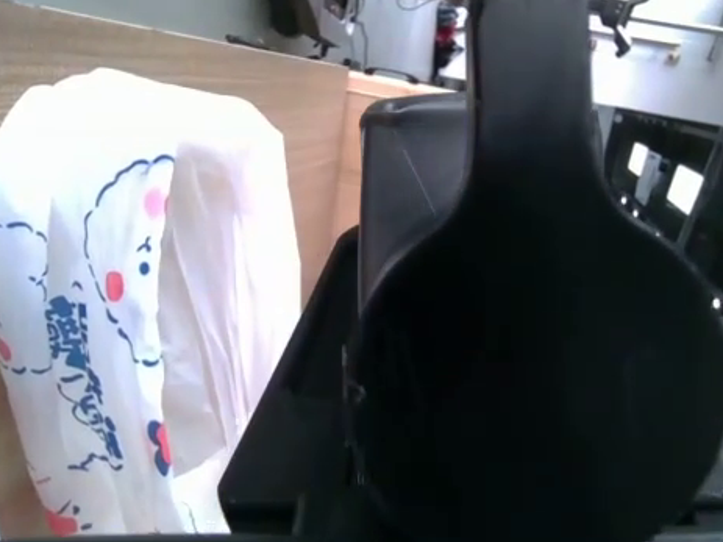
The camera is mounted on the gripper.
1. In this photo, does the spot at x=36, y=236 lie less than 60 centimetres from the point the shot was taken from? True or false?
True
2. In this photo, does the spot at x=3, y=500 lie less than 20 centimetres from the point the shot was taken from? True or false?
False
3. In this photo, does the spot at x=174, y=197 lie less than 20 centimetres from the point the shot was taken from? True or false?
False
